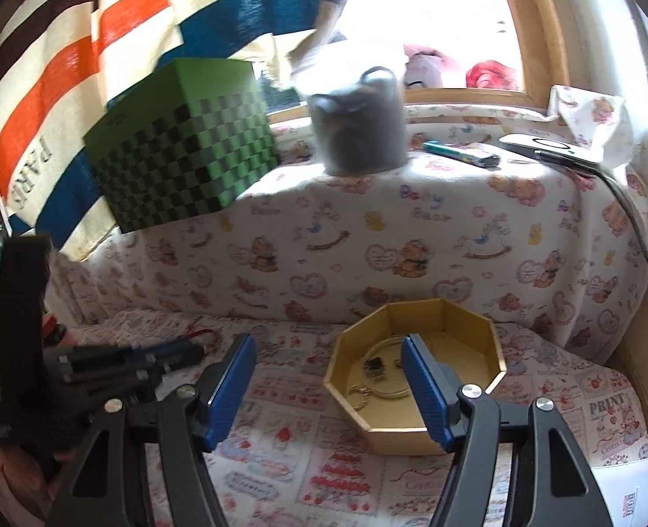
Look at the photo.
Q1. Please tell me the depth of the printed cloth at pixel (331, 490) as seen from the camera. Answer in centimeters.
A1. 13.1

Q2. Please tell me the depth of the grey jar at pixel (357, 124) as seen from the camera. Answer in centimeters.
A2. 17.9

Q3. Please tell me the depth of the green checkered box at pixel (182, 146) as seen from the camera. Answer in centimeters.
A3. 17.5

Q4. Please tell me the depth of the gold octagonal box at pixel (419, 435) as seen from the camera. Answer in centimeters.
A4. 12.0

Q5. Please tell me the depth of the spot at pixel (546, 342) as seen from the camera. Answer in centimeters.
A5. 18.3

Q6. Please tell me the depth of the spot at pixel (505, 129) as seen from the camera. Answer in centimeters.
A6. 21.5

